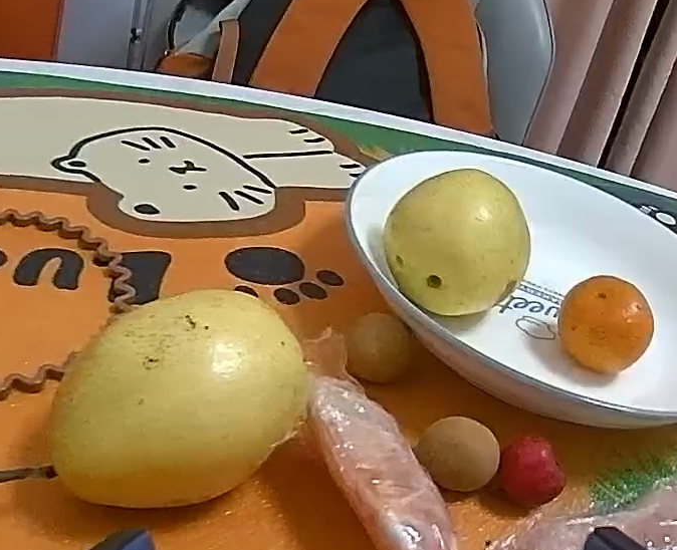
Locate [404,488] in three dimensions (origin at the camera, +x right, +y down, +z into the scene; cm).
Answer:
(1.9, 6.2, 21.1)

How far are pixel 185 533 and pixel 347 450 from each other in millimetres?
55

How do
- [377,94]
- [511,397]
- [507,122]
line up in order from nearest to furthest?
[511,397], [377,94], [507,122]

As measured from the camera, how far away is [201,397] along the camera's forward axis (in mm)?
193

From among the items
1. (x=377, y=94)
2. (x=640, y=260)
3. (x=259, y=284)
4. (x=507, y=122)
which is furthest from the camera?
(x=507, y=122)

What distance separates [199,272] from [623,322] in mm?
185

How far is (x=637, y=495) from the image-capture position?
0.260 meters

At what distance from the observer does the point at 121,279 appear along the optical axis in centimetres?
30.5

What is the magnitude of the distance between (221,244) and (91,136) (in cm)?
13.3

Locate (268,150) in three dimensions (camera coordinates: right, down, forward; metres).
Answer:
(-0.042, -0.076, 0.450)

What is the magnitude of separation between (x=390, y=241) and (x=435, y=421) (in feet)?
0.245

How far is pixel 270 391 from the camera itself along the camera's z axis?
206mm

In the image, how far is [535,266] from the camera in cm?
38.3

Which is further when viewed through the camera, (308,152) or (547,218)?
(308,152)

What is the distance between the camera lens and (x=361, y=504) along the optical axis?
206 millimetres

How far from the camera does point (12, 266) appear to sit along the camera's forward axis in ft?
0.993

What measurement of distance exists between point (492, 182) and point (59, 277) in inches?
7.42

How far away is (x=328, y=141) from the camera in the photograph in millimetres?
483

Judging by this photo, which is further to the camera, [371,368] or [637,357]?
[637,357]

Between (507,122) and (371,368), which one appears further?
(507,122)

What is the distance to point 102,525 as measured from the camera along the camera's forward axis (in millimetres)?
208

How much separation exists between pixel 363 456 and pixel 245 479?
35 millimetres

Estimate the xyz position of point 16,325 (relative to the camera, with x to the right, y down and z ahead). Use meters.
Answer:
(-0.126, 0.017, 0.273)
